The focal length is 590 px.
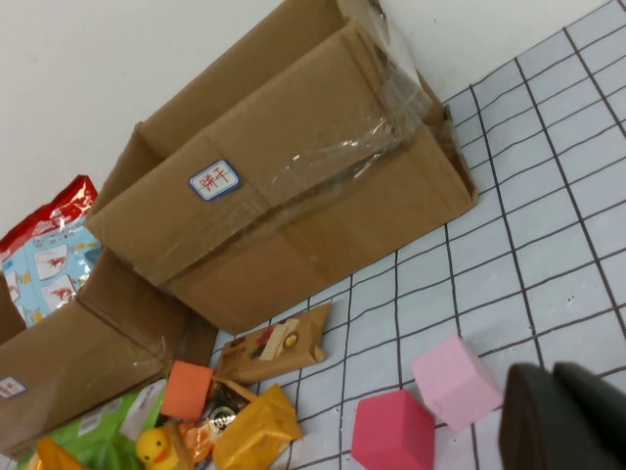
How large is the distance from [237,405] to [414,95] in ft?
0.93

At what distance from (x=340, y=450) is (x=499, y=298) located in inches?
5.95

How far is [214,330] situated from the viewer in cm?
61.4

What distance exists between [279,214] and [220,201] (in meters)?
0.05

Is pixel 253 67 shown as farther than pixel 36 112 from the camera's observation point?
No

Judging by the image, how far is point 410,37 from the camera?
1.914ft

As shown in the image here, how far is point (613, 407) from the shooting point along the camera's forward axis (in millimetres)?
95

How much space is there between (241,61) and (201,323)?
0.862 feet

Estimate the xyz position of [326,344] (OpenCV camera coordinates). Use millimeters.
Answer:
(13, 80, 494)

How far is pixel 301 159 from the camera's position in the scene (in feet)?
1.44

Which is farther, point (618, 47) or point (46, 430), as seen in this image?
point (46, 430)

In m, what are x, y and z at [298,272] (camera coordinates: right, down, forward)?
(-0.011, 0.022, 0.531)

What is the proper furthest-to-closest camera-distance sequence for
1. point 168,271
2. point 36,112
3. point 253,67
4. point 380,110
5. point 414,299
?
point 36,112, point 253,67, point 168,271, point 414,299, point 380,110

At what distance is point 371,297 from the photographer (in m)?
0.50

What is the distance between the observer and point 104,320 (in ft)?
1.69

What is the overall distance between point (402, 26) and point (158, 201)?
29.2cm

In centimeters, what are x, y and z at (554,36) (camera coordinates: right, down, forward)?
(23.1, -20.1, 56.9)

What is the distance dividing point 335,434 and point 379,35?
285 millimetres

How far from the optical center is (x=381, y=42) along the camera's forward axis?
1.374 ft

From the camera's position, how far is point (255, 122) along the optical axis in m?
0.42

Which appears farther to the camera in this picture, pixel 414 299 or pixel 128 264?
pixel 128 264

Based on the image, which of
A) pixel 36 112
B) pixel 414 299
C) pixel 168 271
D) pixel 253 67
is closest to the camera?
pixel 414 299

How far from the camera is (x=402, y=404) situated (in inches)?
13.99
